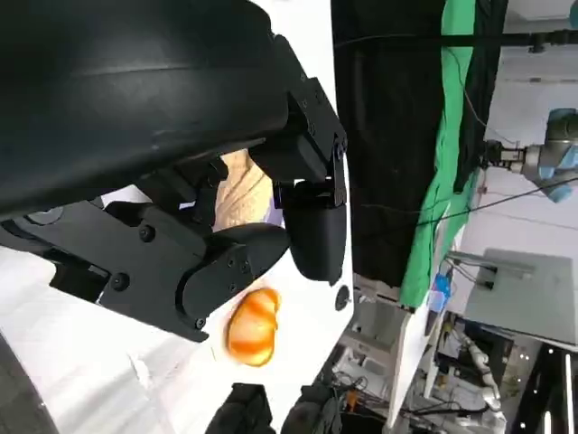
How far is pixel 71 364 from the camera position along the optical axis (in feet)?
0.926

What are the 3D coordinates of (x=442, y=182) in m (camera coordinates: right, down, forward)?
(0.408, -0.100, 0.971)

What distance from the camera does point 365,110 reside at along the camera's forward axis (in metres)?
0.940

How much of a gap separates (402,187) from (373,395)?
1667mm

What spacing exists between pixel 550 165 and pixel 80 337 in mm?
1320

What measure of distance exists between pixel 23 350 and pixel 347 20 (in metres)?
0.905

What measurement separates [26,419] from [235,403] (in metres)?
0.158

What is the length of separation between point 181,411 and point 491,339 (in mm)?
2592

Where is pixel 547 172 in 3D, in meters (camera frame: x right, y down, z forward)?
(0.827, -0.151, 1.146)

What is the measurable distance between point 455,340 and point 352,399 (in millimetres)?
867

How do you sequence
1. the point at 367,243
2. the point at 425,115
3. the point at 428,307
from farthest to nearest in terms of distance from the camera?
the point at 428,307, the point at 367,243, the point at 425,115

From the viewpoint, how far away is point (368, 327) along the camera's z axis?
9.727 feet

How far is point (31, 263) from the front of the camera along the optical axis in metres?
0.246

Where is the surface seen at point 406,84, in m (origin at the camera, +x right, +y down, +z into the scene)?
(0.275, -0.327, 0.861)

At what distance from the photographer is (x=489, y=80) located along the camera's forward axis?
114.1cm

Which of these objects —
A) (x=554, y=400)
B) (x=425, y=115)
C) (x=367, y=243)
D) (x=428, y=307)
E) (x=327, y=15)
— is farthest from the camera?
(x=554, y=400)

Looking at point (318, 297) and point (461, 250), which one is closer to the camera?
point (318, 297)

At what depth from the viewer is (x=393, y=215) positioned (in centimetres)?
101.7

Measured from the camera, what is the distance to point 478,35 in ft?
2.419

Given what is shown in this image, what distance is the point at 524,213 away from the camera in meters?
1.781

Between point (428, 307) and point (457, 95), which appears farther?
point (428, 307)

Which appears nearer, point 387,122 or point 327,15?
point 327,15

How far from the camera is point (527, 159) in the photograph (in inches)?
45.65
